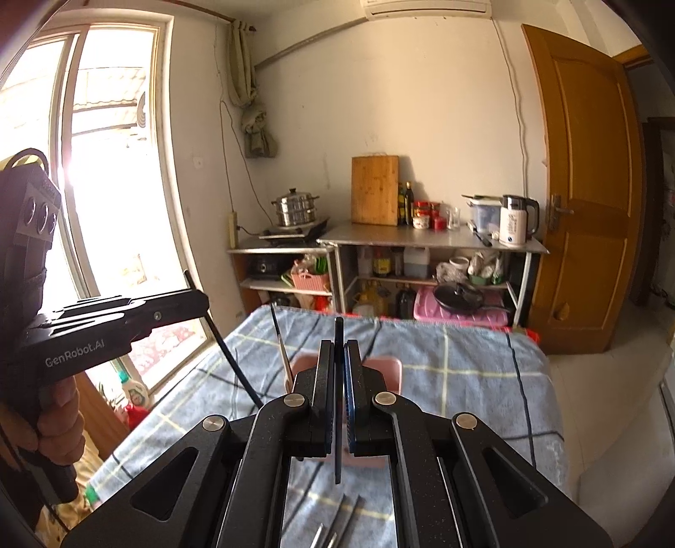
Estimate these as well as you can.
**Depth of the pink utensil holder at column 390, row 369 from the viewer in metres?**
0.3 m

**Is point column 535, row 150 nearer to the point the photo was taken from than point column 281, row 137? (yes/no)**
yes

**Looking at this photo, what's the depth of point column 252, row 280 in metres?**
1.7 m

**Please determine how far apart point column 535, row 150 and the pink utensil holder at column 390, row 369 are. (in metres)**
1.7 m

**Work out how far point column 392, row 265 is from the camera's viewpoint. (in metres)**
1.6 m

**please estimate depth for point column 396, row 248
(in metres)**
1.6 m

